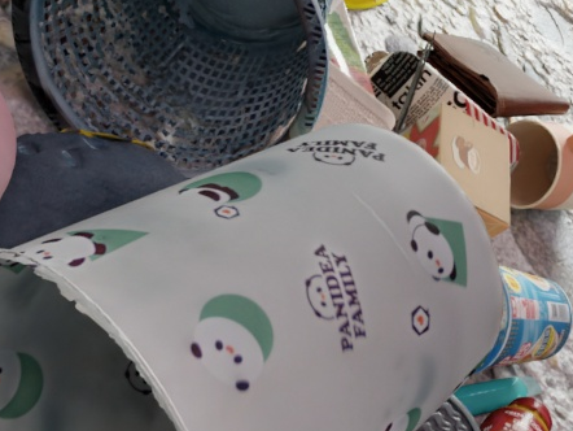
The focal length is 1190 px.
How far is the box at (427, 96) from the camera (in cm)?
107.3
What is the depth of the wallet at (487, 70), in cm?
113.1
